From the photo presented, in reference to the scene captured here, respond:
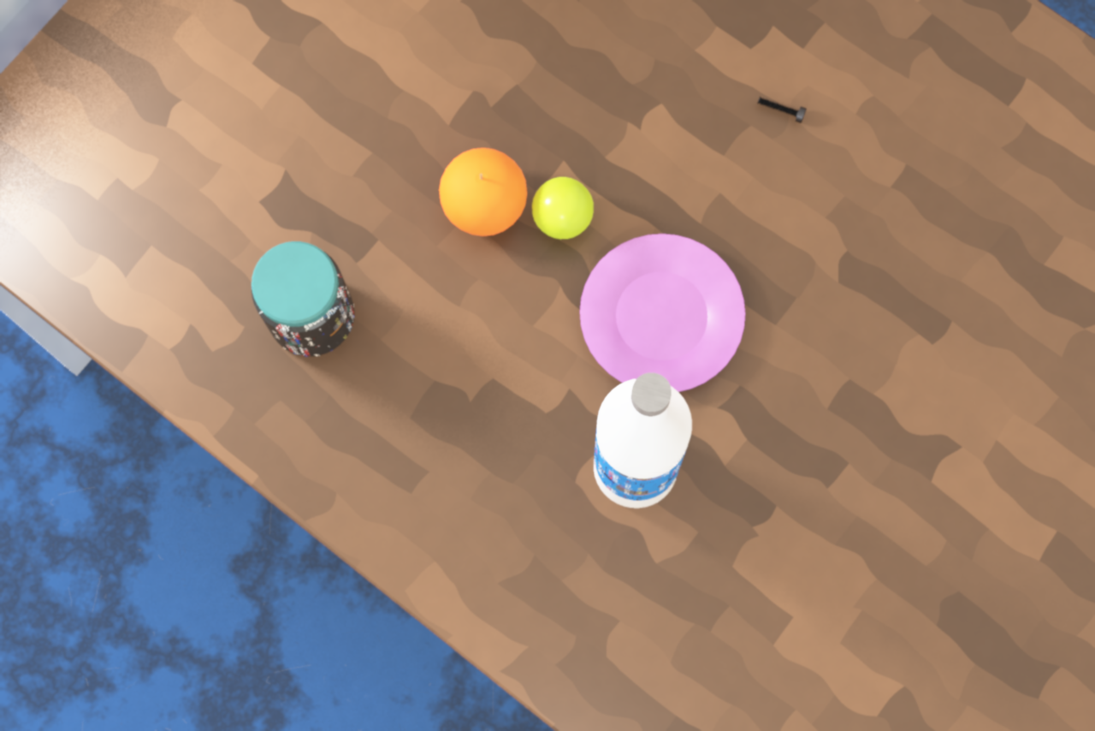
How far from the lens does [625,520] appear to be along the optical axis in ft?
5.266

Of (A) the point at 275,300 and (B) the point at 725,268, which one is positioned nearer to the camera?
(A) the point at 275,300

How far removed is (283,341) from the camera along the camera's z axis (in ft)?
5.260

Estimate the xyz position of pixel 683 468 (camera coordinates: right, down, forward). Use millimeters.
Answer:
(123, 93, 1616)

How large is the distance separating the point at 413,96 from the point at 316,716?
0.998 meters

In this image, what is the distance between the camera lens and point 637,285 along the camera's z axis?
1653 mm

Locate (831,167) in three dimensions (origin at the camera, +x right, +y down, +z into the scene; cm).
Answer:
(26.8, -18.7, 168.3)

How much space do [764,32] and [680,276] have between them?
0.853 ft

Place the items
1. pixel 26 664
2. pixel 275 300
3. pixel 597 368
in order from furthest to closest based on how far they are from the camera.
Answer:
pixel 26 664 → pixel 597 368 → pixel 275 300

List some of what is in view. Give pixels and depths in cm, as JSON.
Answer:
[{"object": "bolt", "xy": [784, 109], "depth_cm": 168.7}, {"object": "ball", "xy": [562, 208], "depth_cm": 161.8}]

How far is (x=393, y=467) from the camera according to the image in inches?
63.72

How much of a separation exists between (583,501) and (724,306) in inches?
8.70

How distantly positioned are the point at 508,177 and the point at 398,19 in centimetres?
22.7

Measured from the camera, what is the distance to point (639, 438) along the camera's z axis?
1.393 metres

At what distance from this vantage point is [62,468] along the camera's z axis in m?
2.450

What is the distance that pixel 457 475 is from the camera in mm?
1616

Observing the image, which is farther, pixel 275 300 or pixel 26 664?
pixel 26 664

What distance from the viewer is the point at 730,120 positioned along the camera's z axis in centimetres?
169.5
